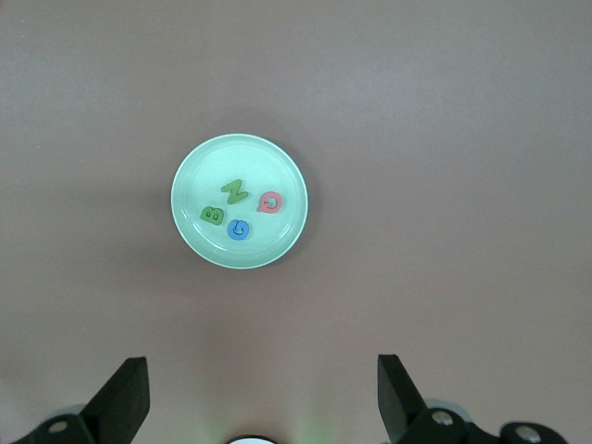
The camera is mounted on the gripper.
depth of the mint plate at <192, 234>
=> The camera is 581 mm from the mint plate at <192, 234>.
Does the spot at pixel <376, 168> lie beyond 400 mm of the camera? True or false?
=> true
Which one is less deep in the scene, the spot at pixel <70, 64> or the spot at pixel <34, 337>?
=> Should be the spot at pixel <70, 64>.
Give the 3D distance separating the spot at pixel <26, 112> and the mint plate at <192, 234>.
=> Roughly 305 mm in a straight line.
